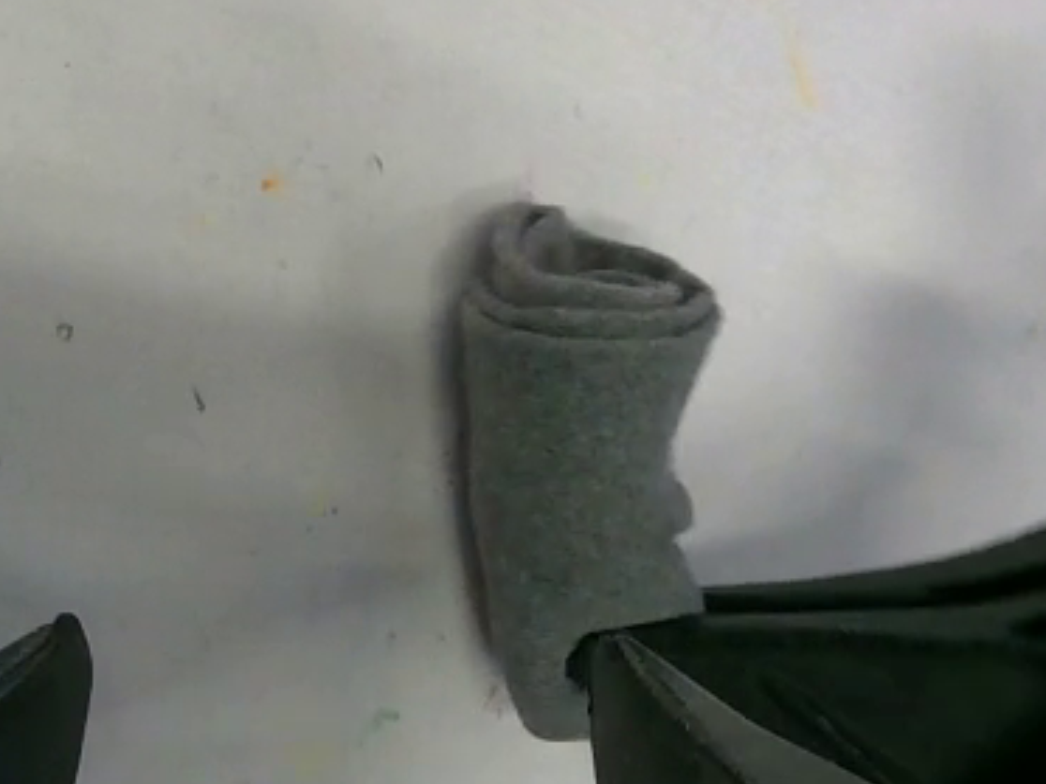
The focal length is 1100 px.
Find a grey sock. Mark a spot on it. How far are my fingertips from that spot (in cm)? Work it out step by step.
Where the fingertips would meet: pixel (337, 655), depth ≈ 14.9 cm
Grey sock: pixel (589, 332), depth ≈ 19.3 cm
Forward = object depth − fingertip depth = 19.3 − 14.9 = 4.4 cm
Right of the fingertips ≈ 4.2 cm
Down from the fingertips ≈ -5.1 cm
Straight-line distance = √(forward² + right² + down²) = √(4.4² + 4.2² + (-5.1)²) = 7.9 cm
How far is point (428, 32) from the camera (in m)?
0.198
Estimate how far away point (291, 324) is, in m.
0.196
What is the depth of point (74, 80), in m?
0.166
